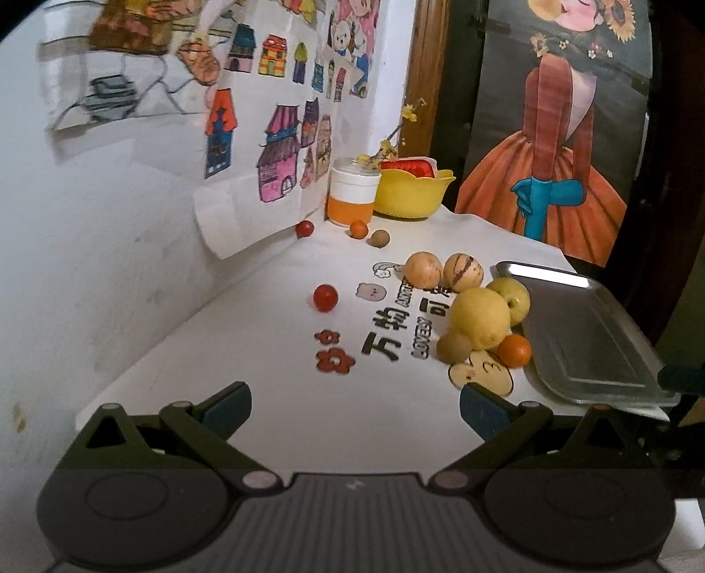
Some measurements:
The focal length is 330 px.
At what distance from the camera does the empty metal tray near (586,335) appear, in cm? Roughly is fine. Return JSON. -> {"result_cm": 33}
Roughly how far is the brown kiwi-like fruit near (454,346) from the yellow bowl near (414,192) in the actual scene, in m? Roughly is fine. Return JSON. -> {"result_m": 0.38}
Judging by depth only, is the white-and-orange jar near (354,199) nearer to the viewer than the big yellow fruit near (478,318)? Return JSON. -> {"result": false}
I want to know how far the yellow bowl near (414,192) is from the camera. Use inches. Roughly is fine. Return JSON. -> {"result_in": 22}
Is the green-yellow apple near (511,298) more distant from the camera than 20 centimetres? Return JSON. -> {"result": true}
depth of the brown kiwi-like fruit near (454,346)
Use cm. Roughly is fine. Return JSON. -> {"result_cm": 26}
